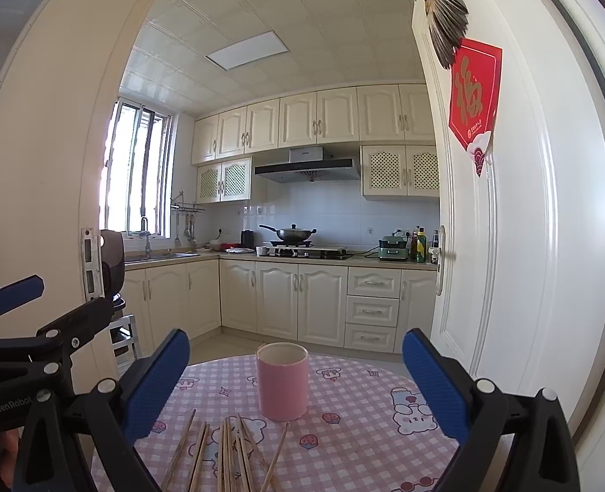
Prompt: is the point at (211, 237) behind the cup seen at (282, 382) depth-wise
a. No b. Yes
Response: b

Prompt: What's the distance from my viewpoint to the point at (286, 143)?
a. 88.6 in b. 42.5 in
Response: a

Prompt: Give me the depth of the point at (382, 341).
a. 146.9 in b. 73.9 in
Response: b

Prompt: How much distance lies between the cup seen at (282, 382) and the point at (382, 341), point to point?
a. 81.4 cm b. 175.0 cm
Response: b

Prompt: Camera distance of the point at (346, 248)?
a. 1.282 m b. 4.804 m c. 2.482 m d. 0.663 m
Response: c

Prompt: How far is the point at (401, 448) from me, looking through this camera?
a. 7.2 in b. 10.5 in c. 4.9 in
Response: b

